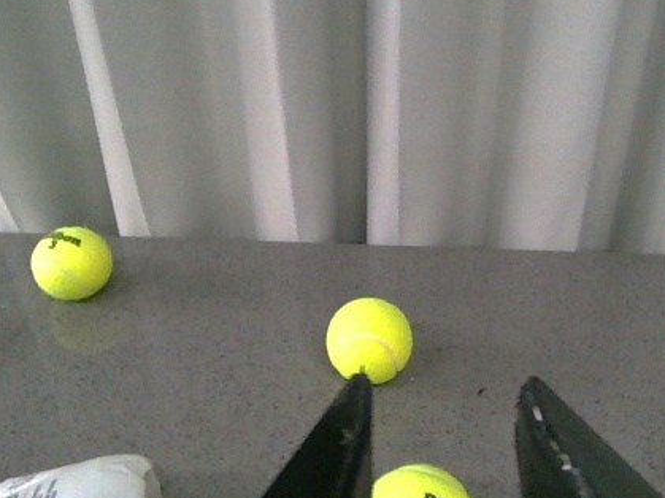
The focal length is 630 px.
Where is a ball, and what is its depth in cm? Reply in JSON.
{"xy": [370, 341], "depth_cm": 47.2}
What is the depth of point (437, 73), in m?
0.610
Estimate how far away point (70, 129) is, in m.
0.691
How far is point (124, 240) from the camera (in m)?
0.709
